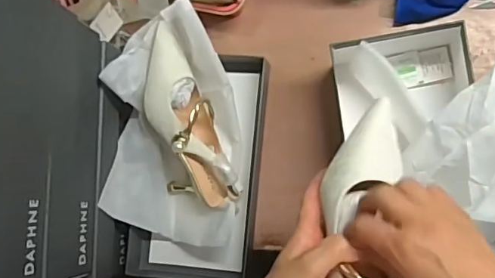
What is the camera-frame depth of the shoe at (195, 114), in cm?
63.9
